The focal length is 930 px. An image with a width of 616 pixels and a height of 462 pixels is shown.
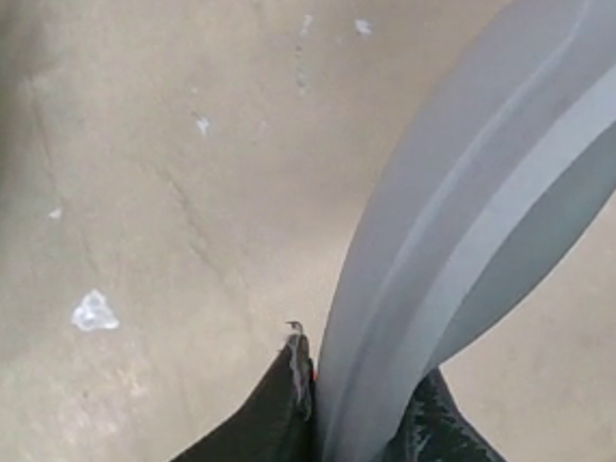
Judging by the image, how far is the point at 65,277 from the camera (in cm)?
37.0

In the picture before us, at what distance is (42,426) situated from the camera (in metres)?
0.385

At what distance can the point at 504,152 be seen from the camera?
0.094 metres

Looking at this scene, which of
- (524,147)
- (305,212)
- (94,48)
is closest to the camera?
(524,147)

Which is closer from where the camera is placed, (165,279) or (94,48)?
(94,48)

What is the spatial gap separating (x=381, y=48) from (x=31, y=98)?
131mm

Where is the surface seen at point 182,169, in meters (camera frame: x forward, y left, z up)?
(0.363, 0.047, 0.024)

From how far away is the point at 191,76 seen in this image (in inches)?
13.94

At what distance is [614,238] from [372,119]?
118 millimetres

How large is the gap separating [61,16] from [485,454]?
28.7 centimetres

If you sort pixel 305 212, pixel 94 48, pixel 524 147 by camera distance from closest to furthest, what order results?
pixel 524 147 → pixel 94 48 → pixel 305 212

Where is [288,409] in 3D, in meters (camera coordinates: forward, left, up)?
(0.114, 0.002, -0.021)

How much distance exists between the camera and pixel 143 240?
0.369 metres

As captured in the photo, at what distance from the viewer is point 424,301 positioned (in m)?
0.096

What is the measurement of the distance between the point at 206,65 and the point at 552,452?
22.7 cm

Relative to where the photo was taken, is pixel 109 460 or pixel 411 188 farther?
pixel 109 460

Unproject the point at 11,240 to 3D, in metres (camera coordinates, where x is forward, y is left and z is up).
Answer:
(0.364, 0.110, -0.003)

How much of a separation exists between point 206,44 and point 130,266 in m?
0.091

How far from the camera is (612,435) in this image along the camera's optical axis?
41.3 centimetres

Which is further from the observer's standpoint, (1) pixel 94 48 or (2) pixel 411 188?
(1) pixel 94 48

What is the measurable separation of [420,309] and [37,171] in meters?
0.286

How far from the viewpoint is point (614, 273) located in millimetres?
391

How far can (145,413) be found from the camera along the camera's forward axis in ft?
1.272
